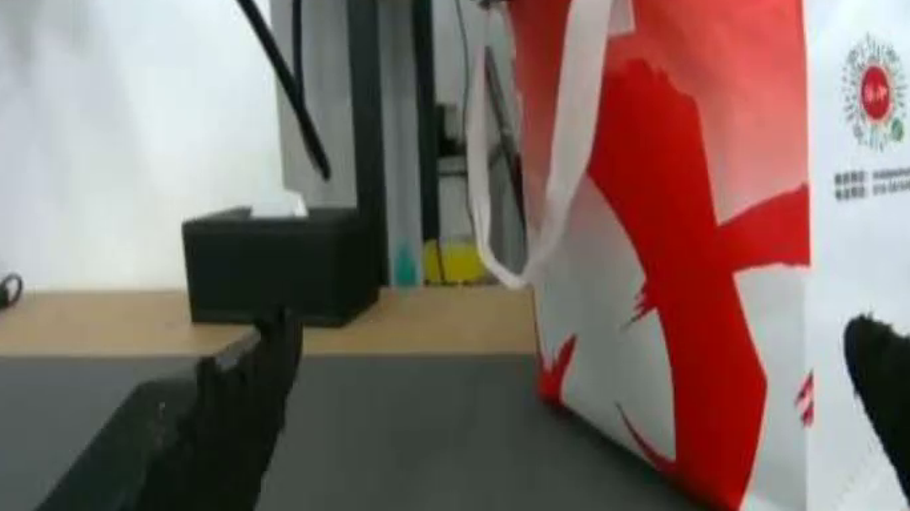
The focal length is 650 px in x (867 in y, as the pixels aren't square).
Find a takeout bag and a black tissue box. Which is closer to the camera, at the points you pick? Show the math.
Takeout bag: pixel (789, 57), depth: about 32.1 cm
Black tissue box: pixel (314, 268), depth: about 74.3 cm
Compare the depths: 32.1 < 74.3
Answer: takeout bag
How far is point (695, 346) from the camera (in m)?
0.369
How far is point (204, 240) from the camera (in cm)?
75.8
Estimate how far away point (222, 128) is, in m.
0.914
